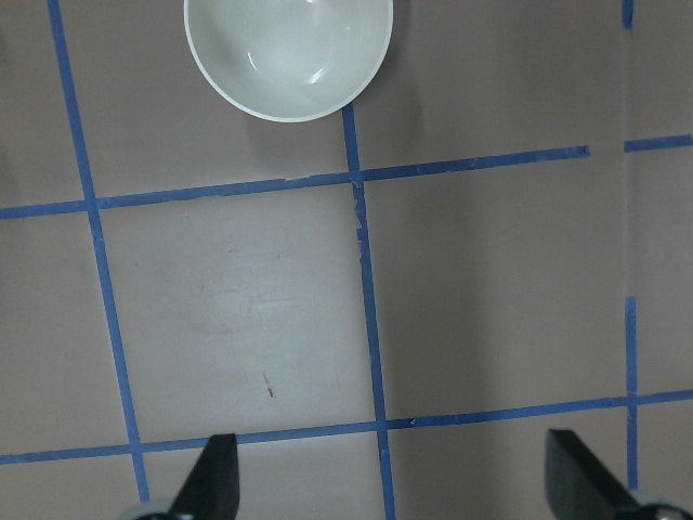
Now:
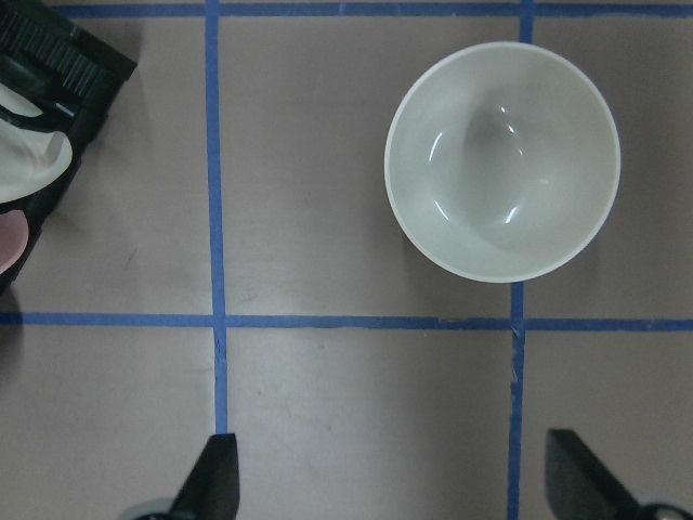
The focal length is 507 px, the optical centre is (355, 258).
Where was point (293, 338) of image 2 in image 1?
[159, 212]
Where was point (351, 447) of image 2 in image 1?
[226, 306]
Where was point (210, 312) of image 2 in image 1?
[82, 197]
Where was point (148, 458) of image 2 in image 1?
[51, 337]
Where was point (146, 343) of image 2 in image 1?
[30, 232]
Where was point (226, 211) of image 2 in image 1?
[80, 102]
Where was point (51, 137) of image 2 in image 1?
out of view
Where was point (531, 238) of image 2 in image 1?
[346, 90]
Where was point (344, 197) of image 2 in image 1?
[183, 76]
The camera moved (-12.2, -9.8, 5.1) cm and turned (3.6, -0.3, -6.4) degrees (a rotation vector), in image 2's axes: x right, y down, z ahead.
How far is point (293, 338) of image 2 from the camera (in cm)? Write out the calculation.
Match in image 1: (159, 212)
Lens distortion: small
Corrected for the turn = (159, 212) rotated by (-3.6, 0.3, 6.4) degrees = (168, 223)
Disparity in x = 168 - 293 = -125 px
Pixels from centre = 168 - 355 = -187 px
Depth = (focal length * move right - pixels from centre * move ahead) / disparity = (507 * (-12.2) - (-187) * 5.1) / (-125) = (-6185.4 - (-953.7)) / (-125) = -5231.7 / (-125) = 41.9 cm
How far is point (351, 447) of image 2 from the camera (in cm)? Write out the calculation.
Match in image 1: (226, 306)
Lens distortion: small
Corrected for the turn = (226, 306) rotated by (-3.6, 0.3, 6.4) degrees = (222, 324)
Disparity in x = 222 - 351 = -129 px
Pixels from centre = 222 - 355 = -133 px
Depth = (focal length * move right - pixels from centre * move ahead) / disparity = (507 * (-12.2) - (-133) * 5.1) / (-129) = (-6185.4 - (-678.3)) / (-129) = -5507.1 / (-129) = 42.7 cm
